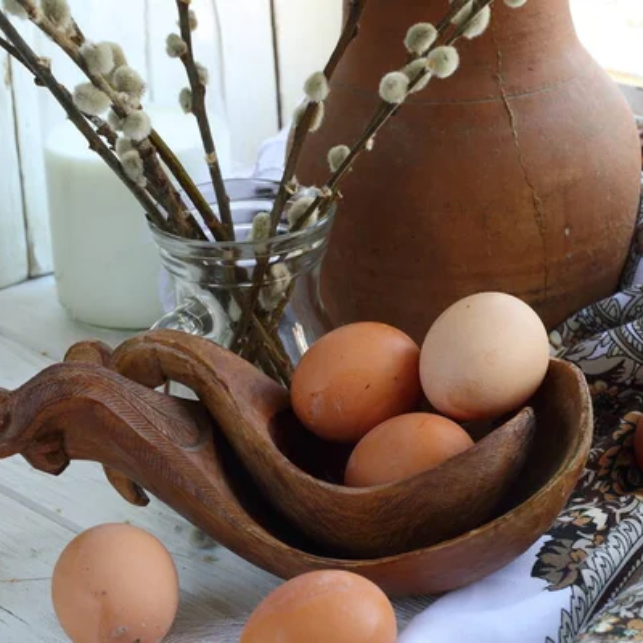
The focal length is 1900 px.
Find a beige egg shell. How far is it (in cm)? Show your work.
Location: (484, 357)
Edges: (433, 404), (534, 312)
Apparent size = sqrt((534 - 433)**2 + (404 - 312)**2) = 137 px
Actual size ~ 5.2 cm
Distance = focal length * actual size / apparent size = 1900 * 5.2 / 137 = 72.1 cm
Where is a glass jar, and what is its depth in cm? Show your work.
Location: (248, 286)
Edges: (200, 188), (299, 359)
Apparent size = sqrt((299 - 200)**2 + (359 - 188)**2) = 198 px
Actual size ~ 8.1 cm
Distance = focal length * actual size / apparent size = 1900 * 8.1 / 198 = 77.7 cm
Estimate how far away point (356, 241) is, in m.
0.867
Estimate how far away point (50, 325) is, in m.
1.029
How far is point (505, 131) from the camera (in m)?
0.848
